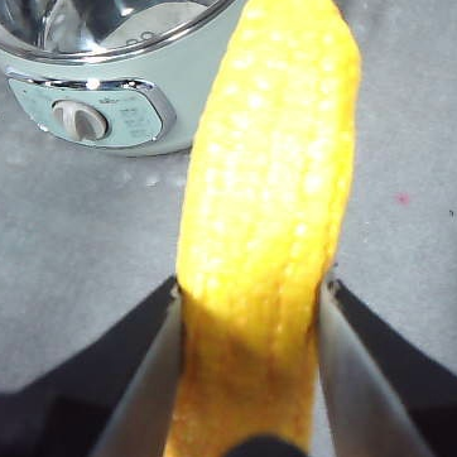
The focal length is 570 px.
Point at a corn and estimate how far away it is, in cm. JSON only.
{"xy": [274, 143], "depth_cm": 11.6}
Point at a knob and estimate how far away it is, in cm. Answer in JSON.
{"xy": [80, 119], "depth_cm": 40.7}
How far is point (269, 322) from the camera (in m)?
0.118
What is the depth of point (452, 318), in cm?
39.0
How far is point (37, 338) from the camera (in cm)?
41.9
